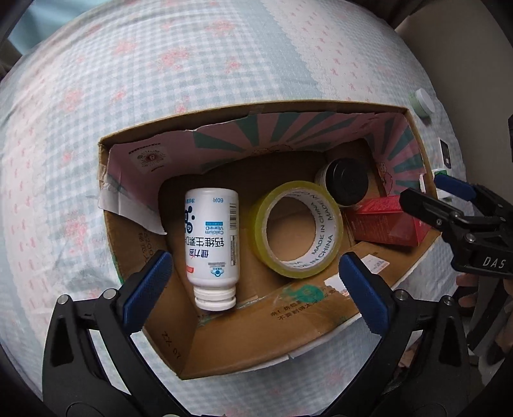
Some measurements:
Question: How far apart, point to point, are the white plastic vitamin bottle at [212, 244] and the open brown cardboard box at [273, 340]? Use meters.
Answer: Approximately 0.084 m.

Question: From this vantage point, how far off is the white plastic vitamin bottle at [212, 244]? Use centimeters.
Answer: Approximately 14.4 cm.

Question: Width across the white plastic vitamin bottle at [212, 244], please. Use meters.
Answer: Approximately 0.043 m.

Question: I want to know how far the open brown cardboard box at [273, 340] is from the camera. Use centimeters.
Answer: Approximately 11.2 cm.

